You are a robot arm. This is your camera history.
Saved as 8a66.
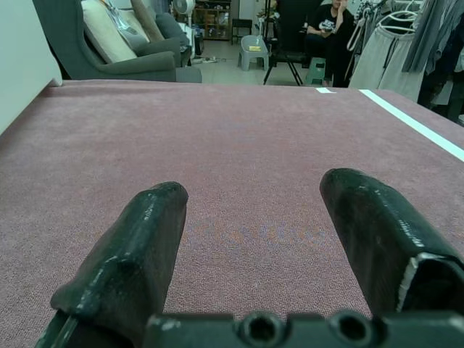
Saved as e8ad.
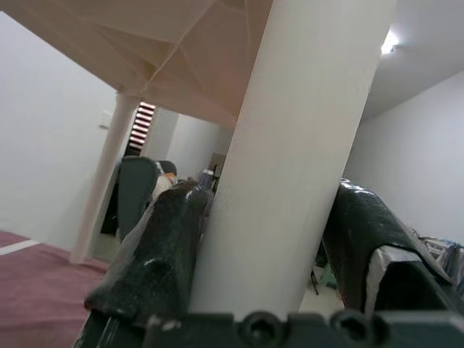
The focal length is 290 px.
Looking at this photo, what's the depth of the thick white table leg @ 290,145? 7.5 cm or so.
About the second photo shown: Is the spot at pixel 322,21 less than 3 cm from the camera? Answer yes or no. no
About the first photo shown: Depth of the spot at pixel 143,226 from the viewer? The depth is 6.7 cm.
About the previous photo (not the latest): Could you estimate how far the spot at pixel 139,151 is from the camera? I'd estimate 36.0 cm.
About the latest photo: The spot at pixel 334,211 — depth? 7.8 cm.
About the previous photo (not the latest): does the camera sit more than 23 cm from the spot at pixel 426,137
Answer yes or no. yes
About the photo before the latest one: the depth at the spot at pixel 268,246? Roughly 22.3 cm.
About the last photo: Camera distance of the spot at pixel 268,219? About 7.6 cm.
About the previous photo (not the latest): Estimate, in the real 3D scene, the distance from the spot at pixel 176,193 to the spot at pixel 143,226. I'd say 2.4 cm.
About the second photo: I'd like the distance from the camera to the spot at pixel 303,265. Depth: 7.8 cm.
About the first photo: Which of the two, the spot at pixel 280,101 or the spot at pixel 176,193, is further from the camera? I think the spot at pixel 280,101.
